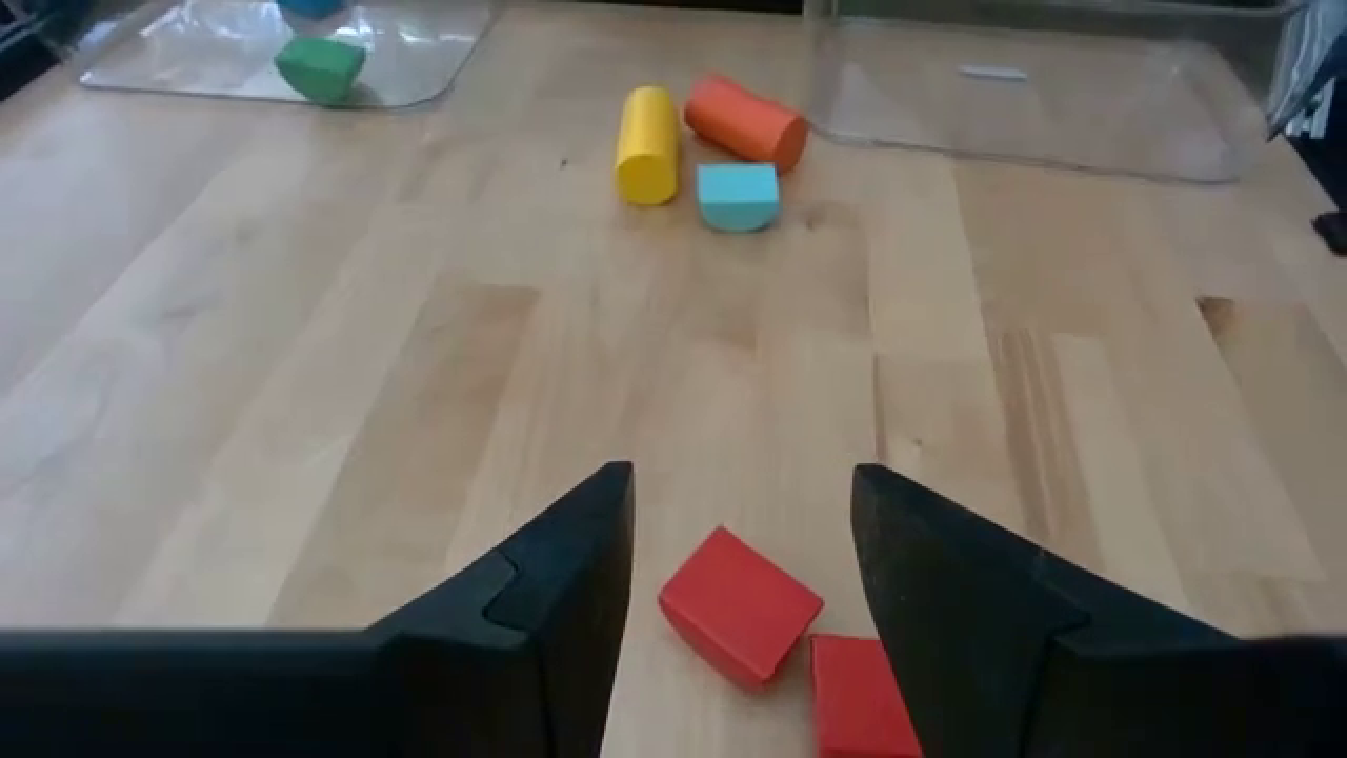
1. Who's closer to the camera, the red block seen at x=737, y=603 or the green block seen at x=320, y=62?
The closer one is the red block.
2. Determine whether the red block seen at x=737, y=603 is narrower than 0.02 m. Write 1 for yes and 0 for no.
0
3. Hey, how wide's the small blue block seen at x=737, y=186 (meters)? No need to be exact.
About 0.03 m, judging by the image.
4. Wider than 0.08 m? I mean the green block seen at x=320, y=62. Write 1 for yes and 0 for no.
0
